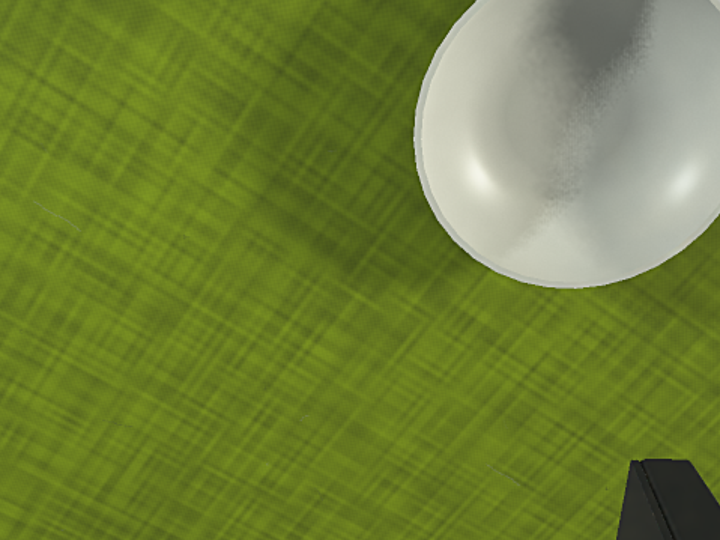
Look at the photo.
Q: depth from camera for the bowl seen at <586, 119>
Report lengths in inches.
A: 14 inches
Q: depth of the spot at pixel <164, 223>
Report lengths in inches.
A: 15 inches
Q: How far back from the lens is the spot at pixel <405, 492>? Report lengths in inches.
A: 17 inches
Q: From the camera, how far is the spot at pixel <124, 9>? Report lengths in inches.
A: 13 inches
